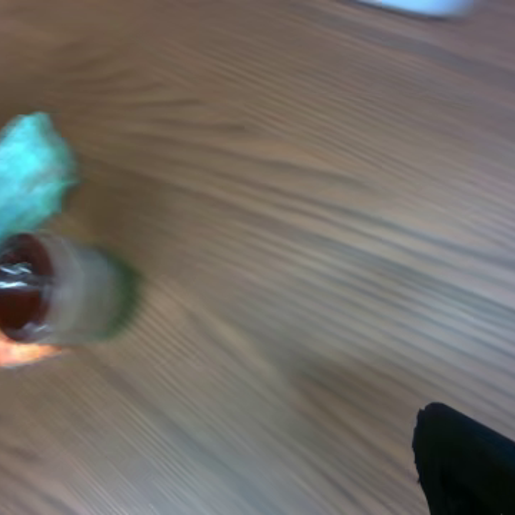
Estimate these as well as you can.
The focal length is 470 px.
How far does the teal packet at (0, 200) sit from the gripper fingertips, in cm?
Distance from the fingertips to the teal packet at (0, 200): 31.0 cm.
